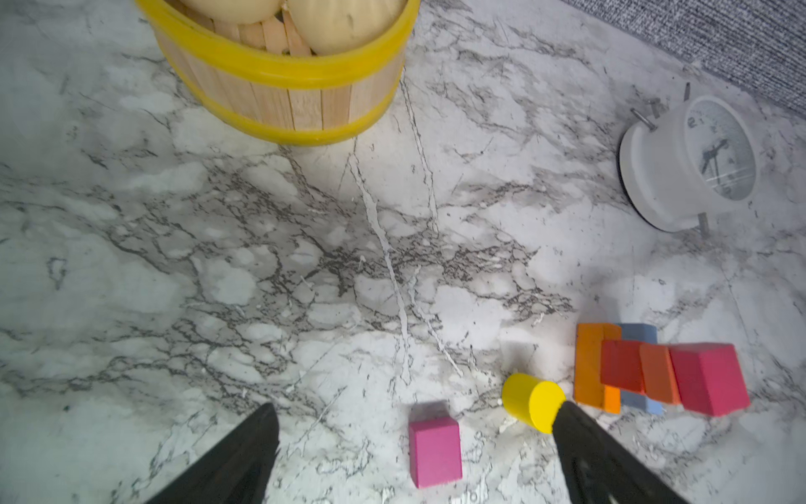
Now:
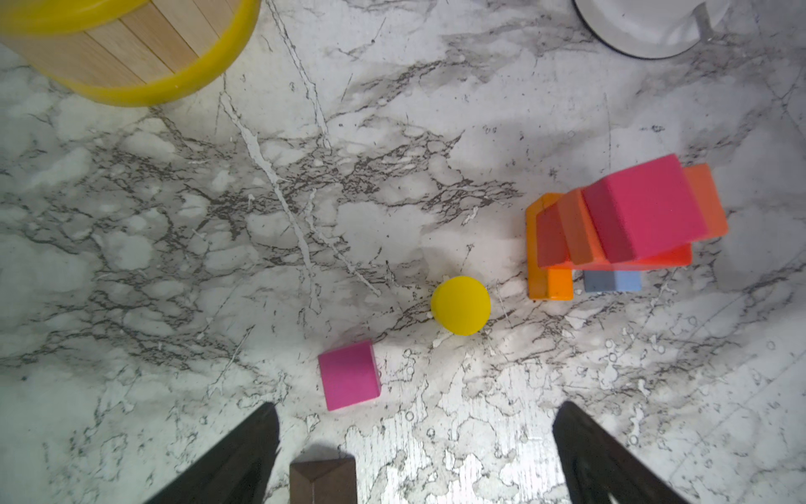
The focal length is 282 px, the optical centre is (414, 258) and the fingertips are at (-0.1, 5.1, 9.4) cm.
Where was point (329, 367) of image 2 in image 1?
[423, 442]
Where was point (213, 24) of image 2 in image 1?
[371, 103]
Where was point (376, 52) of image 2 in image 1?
[483, 162]
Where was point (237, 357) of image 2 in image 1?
[324, 417]
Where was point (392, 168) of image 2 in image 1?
[484, 263]
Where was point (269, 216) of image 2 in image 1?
[376, 281]
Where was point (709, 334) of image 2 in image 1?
[684, 449]
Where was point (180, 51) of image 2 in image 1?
[340, 117]
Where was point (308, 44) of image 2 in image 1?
[431, 137]
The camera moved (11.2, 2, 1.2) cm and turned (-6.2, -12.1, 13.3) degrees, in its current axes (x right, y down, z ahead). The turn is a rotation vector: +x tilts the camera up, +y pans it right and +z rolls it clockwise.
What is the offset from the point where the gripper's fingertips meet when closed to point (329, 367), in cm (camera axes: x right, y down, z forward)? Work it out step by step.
In image 1: (423, 442)
Lens distortion: small
Corrected for the turn = (423, 442) rotated by (6.2, 12.1, -13.3) degrees = (520, 395)
Parallax in x = 520 - 329 = 191 px
Pixels from centre = 520 - 414 = 106 px
Depth = (focal length · move right - pixels from centre · move ahead) / parallax = (282 · 11.2 - 106 · 1.2) / 191 = (3158.4 - 127.2) / 191 = 3031.2 / 191 = 15.9 cm
Right of the camera ≈ -4.8 cm
Down from the camera ≈ 5.7 cm
Offset = (right, down, depth) - fingertips = (-4.8, 5.7, 15.9) - (-0.1, 5.1, 9.4) = (-4.7, 0.6, 6.5) cm
Would the fingertips close on that exact spot? no
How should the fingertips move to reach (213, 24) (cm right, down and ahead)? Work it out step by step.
In image 1: (371, 103)
Lens distortion: small
Corrected for the turn = (371, 103) rotated by (6.2, 12.1, -13.3) degrees = (390, 73)
Parallax in x = 390 - 213 = 177 px
Pixels from centre = 390 - 414 = -24 px
Depth = (focal length · move right - pixels from centre · move ahead) / parallax = (282 · 11.2 - (-24) · 1.2) / 177 = (3158.4 - (-28.8)) / 177 = 3187.2 / 177 = 18.0 cm
Right of the camera ≈ -12.9 cm
Down from the camera ≈ -14.0 cm
Offset = (right, down, depth) - fingertips = (-12.9, -14.0, 18.0) - (-0.1, 5.1, 9.4) = (-12.8, -19.1, 8.6) cm
Would the fingertips close on that exact spot? no
